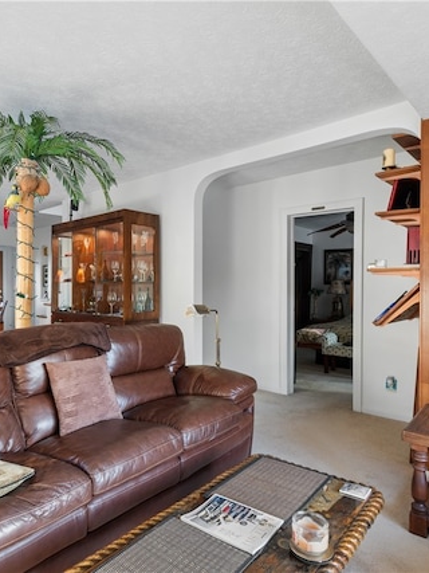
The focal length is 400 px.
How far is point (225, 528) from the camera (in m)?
1.414
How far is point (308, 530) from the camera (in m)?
1.264
